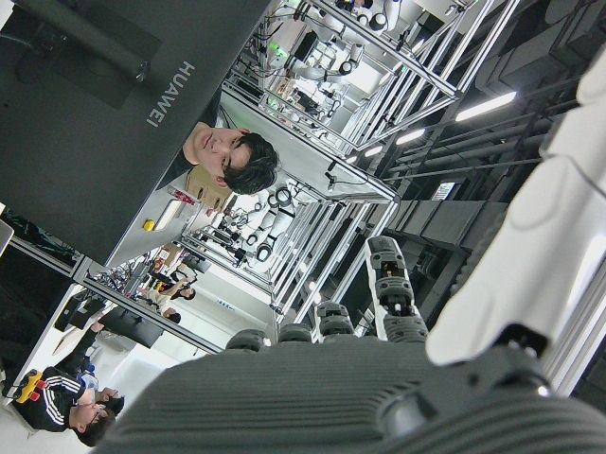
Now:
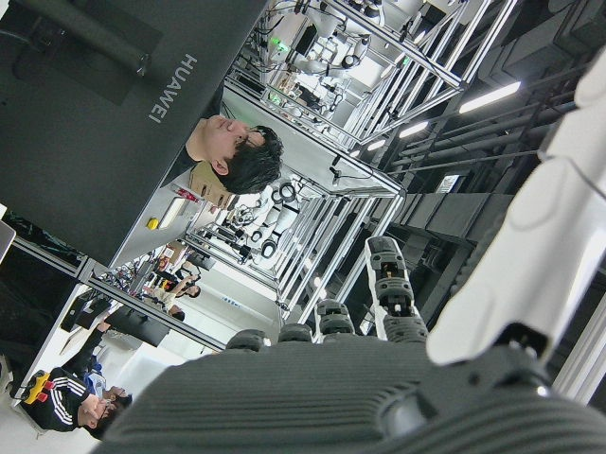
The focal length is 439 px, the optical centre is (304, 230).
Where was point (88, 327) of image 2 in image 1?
[82, 327]
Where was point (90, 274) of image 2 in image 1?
[85, 274]
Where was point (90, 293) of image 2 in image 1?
[84, 293]
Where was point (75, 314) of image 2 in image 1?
[69, 314]
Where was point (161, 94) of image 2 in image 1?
[159, 99]
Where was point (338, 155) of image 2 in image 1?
[334, 161]
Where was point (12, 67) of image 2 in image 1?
[15, 70]
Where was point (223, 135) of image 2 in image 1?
[220, 140]
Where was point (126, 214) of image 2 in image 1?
[122, 214]
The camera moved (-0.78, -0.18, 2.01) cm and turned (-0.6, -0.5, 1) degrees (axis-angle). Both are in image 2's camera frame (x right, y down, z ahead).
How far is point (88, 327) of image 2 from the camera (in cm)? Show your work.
Same point in image 1: (82, 327)
Lens distortion: small
Corrected for the turn = (82, 327) rotated by (0.6, 0.5, -1) degrees = (89, 326)
Parallax in x = 89 - 88 = 1 px, too small to triangulate
Depth ≈ 216.9 cm
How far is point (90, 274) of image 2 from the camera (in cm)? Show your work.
Same point in image 1: (85, 274)
Lens distortion: small
Corrected for the turn = (85, 274) rotated by (0.6, 0.5, -1) degrees = (91, 273)
Parallax in x = 91 - 90 = 1 px, too small to triangulate
Depth ≈ 209.5 cm
